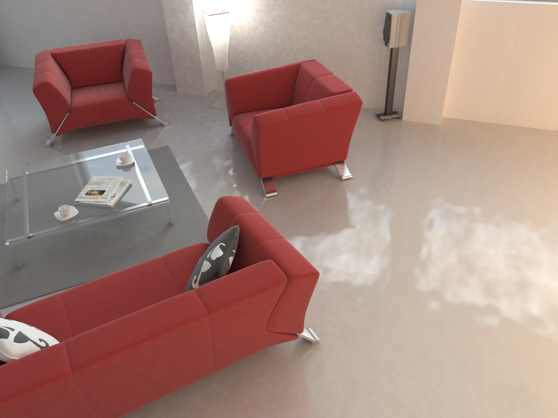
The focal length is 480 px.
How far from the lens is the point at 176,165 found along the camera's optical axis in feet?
15.2

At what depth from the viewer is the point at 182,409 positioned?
259 centimetres

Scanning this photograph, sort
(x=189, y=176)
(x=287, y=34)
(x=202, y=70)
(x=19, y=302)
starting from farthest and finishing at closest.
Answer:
(x=202, y=70) > (x=287, y=34) > (x=189, y=176) > (x=19, y=302)

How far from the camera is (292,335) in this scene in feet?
9.05

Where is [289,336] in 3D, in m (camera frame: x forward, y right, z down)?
(2.72, 0.06, 0.72)

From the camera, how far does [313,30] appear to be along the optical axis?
5.22m

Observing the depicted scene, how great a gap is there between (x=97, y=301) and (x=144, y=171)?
1559 millimetres

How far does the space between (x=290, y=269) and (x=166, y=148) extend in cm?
293

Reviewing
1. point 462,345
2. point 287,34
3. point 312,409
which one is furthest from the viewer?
point 287,34

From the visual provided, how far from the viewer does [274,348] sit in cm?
289

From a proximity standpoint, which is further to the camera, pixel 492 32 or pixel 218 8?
pixel 218 8

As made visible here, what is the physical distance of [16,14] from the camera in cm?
657

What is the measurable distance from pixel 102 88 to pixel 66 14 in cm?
175

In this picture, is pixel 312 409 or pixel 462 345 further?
pixel 462 345

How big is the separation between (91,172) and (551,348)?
3562mm

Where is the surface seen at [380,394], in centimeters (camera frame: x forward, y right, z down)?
(261, 55, 100)

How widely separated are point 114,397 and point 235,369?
2.47 feet

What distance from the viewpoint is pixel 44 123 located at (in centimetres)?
552

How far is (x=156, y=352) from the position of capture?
214 centimetres

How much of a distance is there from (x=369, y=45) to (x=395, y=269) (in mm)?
2756

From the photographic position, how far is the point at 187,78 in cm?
592

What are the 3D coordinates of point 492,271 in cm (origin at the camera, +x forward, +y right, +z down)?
(333, 147, 43)
